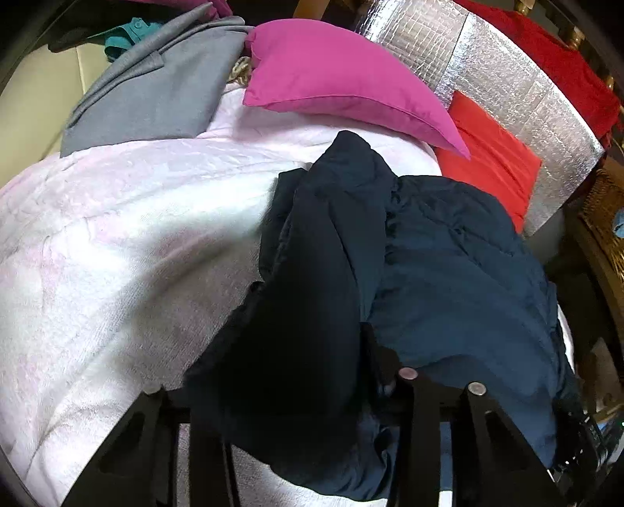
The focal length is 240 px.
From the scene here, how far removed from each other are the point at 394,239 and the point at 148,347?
0.198 m

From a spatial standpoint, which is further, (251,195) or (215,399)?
(251,195)

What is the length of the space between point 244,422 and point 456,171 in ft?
2.223

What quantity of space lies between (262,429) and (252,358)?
26mm

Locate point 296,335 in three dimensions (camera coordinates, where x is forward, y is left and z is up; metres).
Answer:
(0.090, 0.006, -0.027)

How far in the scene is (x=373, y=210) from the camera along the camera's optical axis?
0.608 ft

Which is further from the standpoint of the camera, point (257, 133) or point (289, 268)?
point (257, 133)

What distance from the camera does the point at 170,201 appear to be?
18.2 centimetres

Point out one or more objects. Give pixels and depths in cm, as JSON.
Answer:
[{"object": "pale pink textured bedspread", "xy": [117, 242], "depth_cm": 14.0}]

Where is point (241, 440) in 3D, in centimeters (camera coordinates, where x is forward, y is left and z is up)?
(6.1, 2.3, -5.6)

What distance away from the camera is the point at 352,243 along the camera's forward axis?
0.481 ft

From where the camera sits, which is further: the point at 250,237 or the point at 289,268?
the point at 250,237

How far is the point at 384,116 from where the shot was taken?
0.291m

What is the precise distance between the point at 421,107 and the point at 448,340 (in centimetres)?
32.7

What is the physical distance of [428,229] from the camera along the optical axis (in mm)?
198

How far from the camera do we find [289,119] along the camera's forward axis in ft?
1.083

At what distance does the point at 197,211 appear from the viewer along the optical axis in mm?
186

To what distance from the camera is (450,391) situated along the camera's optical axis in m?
0.069
